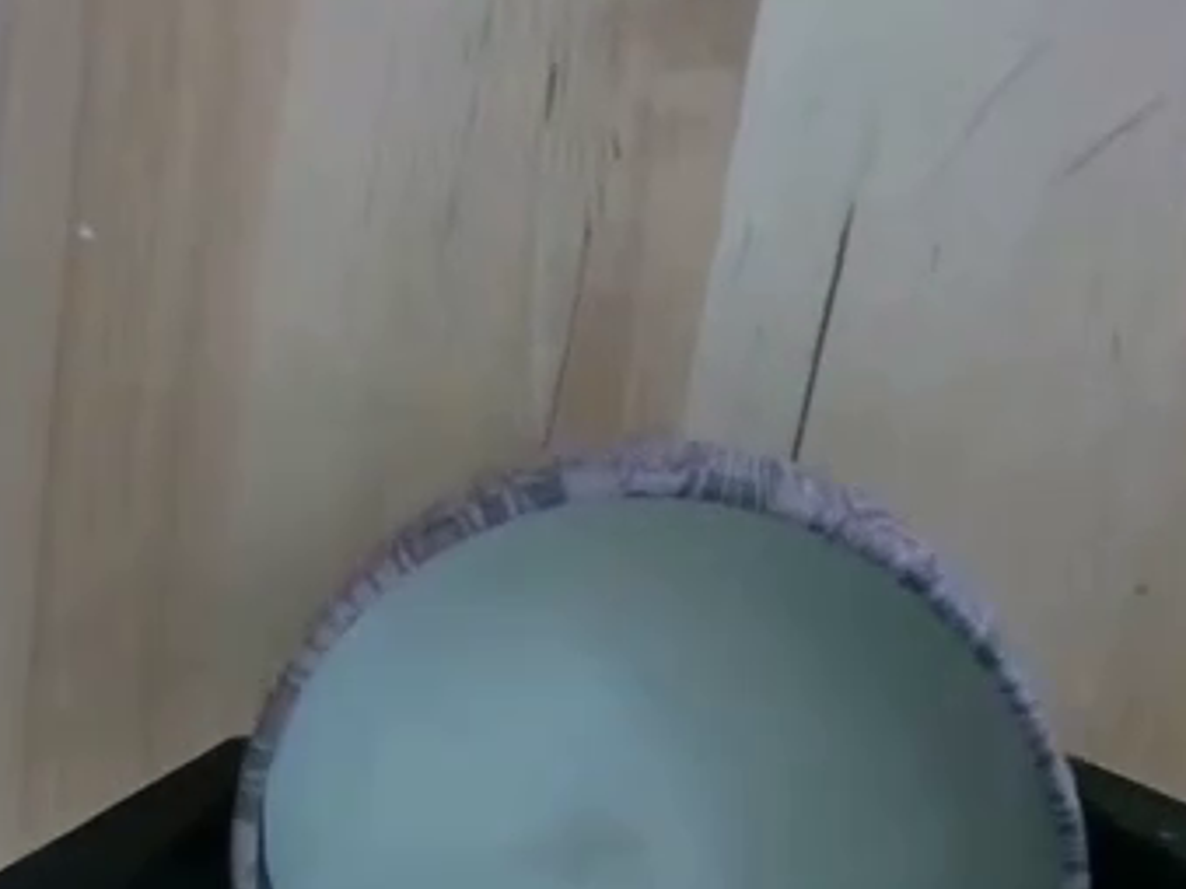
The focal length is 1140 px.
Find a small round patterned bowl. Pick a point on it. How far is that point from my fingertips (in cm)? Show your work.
Where the fingertips would meet: pixel (659, 803), depth ≈ 10.9 cm
Small round patterned bowl: pixel (655, 852), depth ≈ 9.1 cm
Ahead = object depth - fingertip depth = 9.1 - 10.9 = -1.8 cm
Right of the fingertips ≈ -0.2 cm
Down from the fingertips ≈ 0.1 cm
Distance = sqrt(ahead^2 + right^2 + down^2) = sqrt((-1.8)^2 + (-0.2)^2 + 0.1^2) = 1.8 cm
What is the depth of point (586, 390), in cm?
10.8
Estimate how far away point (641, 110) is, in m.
0.10
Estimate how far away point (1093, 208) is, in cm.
10.1
